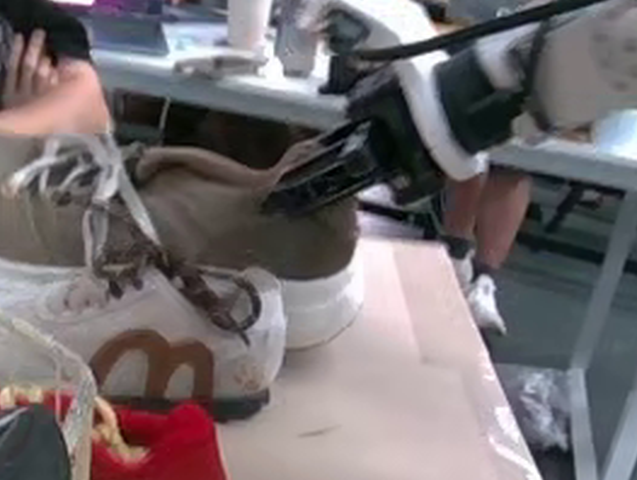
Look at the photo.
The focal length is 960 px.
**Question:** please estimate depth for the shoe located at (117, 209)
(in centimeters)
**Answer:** 48.6 centimeters

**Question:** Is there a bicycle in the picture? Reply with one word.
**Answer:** No

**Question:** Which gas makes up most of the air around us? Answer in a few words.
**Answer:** Nitrogen gas

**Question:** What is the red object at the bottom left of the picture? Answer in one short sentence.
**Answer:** It is a red item that looks like fabric or part of a shoe.

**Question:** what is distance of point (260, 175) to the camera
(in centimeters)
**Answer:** 53.4 centimeters

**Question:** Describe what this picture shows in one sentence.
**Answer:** A black robot gripper is touching the heel of a brown shoe beside other footwear on a light tabletop, with people and desks in the background.

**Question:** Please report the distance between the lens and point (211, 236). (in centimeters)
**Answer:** 49.7 centimeters

